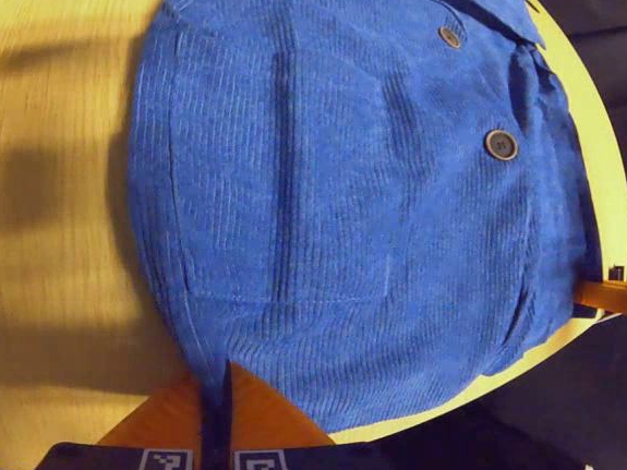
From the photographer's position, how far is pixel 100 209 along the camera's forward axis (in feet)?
0.411

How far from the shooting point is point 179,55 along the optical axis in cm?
12.4

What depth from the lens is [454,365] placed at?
0.640 feet

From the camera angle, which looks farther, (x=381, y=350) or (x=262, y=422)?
(x=381, y=350)

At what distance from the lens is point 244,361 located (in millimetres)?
136

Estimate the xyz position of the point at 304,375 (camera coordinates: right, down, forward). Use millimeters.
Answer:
(-1, 73, 150)

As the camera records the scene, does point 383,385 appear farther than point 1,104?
Yes

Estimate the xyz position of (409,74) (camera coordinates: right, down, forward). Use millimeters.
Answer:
(61, -102, 177)

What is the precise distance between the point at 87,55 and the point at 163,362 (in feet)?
0.562

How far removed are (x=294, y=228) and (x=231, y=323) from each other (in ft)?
0.168

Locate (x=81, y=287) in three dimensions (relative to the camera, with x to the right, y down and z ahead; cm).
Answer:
(-9.7, 2.5, 12.2)

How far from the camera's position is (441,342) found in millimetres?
191

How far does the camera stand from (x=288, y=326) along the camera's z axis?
0.144m

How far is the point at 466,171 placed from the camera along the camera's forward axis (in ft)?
0.652

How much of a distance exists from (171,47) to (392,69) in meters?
0.116

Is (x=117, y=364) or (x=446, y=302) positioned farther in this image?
(x=446, y=302)

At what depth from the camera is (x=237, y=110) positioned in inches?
5.36

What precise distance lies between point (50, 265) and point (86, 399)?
0.077 m

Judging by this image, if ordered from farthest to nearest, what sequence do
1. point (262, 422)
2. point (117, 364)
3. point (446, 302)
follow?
1. point (446, 302)
2. point (117, 364)
3. point (262, 422)

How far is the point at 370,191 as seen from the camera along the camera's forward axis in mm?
166

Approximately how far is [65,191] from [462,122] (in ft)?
0.720

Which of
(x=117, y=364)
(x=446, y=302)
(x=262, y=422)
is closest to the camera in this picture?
(x=262, y=422)

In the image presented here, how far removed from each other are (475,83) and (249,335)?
231 millimetres
